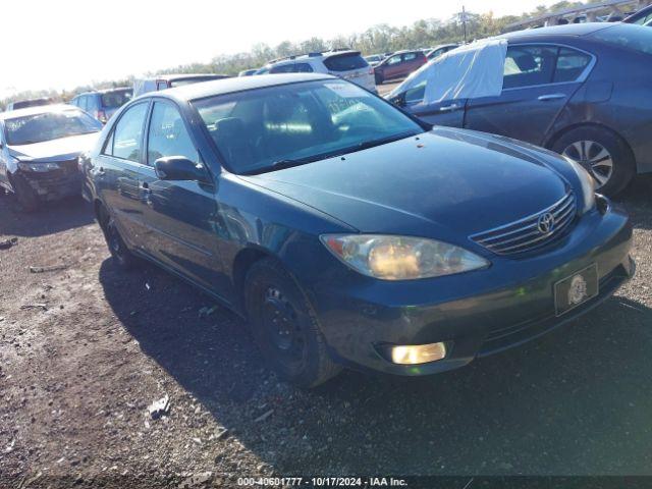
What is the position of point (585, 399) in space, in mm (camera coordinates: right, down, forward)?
(1219, 730, 2623)

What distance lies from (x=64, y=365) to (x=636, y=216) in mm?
4632

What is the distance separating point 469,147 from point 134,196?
2541mm

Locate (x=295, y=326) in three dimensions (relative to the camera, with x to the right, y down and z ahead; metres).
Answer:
(-0.16, 0.43, 2.89)

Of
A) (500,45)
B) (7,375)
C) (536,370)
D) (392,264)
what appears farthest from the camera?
(500,45)

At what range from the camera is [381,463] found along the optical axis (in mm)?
2463

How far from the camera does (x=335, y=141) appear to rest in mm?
3656

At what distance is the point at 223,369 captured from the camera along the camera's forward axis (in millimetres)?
3453

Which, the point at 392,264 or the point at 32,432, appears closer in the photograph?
the point at 392,264

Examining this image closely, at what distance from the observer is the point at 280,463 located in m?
2.59

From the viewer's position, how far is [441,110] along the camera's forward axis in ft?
19.4

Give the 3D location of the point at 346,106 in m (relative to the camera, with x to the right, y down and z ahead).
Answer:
(0.15, -1.00, 4.05)

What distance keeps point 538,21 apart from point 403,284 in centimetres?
3375

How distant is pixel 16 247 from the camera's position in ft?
23.8

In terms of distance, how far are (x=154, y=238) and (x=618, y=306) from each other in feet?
10.6

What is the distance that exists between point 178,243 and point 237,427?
147 cm

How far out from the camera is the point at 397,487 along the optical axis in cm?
233

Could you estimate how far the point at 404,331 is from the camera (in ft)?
7.79

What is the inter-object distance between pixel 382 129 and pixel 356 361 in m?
1.88

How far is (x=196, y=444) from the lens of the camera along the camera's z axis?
2.84 meters

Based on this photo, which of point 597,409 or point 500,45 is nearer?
point 597,409

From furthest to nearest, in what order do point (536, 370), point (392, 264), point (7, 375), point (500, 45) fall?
1. point (500, 45)
2. point (7, 375)
3. point (536, 370)
4. point (392, 264)

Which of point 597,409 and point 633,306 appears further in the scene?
point 633,306
